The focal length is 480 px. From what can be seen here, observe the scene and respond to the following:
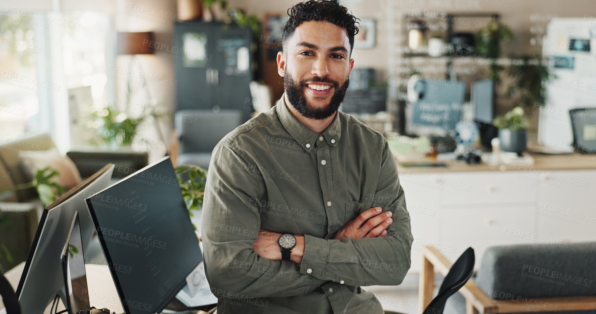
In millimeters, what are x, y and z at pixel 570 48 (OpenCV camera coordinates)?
(3060, -1216, 5406)

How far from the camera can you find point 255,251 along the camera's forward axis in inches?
51.4

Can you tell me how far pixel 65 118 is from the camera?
500cm

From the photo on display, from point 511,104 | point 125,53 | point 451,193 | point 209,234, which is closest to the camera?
point 209,234

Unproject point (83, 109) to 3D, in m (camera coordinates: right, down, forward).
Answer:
(-2.36, -0.52, 5.30)

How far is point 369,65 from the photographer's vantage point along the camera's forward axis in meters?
6.40

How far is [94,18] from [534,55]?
538 cm

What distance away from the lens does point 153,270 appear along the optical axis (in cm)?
116

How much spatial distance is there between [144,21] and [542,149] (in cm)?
471

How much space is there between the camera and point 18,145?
3598mm

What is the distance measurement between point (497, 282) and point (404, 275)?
0.40m

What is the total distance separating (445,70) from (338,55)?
4.95m

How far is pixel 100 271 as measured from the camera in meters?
1.50

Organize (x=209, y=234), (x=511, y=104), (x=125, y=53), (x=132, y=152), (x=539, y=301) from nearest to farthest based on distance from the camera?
(x=209, y=234) < (x=539, y=301) < (x=132, y=152) < (x=125, y=53) < (x=511, y=104)

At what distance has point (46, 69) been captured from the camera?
4.75m

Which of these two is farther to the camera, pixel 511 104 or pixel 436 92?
pixel 511 104

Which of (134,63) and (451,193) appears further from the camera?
(134,63)

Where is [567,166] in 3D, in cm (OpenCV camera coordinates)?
(169, 6, 302)

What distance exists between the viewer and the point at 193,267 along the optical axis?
139 centimetres

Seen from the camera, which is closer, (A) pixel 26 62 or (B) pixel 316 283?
(B) pixel 316 283

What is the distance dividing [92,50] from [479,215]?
15.0ft

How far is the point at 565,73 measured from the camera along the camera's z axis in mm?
5656

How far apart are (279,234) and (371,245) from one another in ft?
0.86
